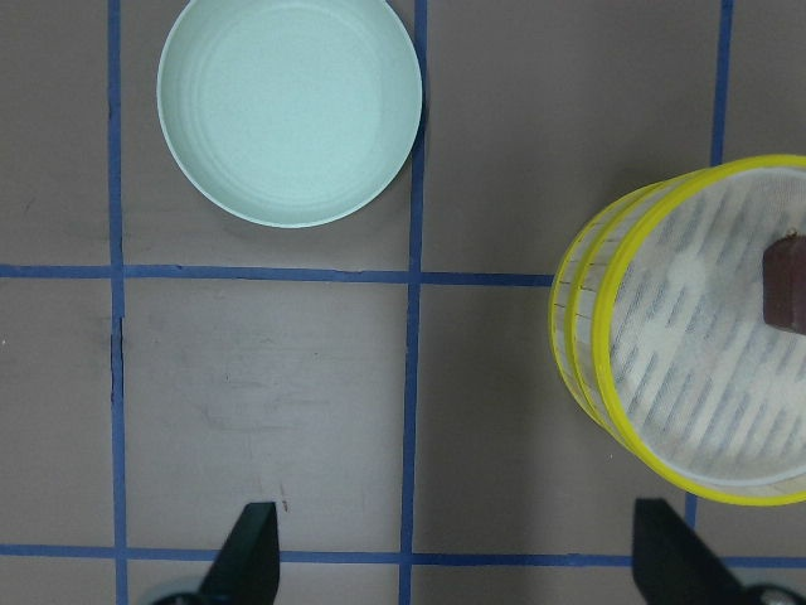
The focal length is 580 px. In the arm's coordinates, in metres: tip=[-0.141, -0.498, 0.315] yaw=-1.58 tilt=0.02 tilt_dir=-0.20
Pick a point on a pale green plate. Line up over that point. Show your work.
Pale green plate: pixel (290, 100)
Spot straight below the gripper: (420, 341)
Offset right in the image ≈ -0.102 m
Offset up in the image ≈ 0.196 m
Image right, in the arm's axes = (cos(yaw), sin(yaw)) = (cos(-1.58), sin(-1.58)) = (-0.009, -1.000)
Image up, in the arm's axes = (-sin(yaw), cos(yaw)) = (1.000, -0.009)
Move = offset right * image right + offset up * image up = -0.102 * (-0.009, -1.000) + 0.196 * (1.000, -0.009) = (0.197, 0.100) m
Goal = tip + move = (-0.141, -0.498) + (0.197, 0.100) = (0.056, -0.398) m
Distance to move = sqrt(0.197^2 + 0.100^2) = 0.221 m
Lined up already (within 0.02 m)? 0.221 >= 0.02, so no
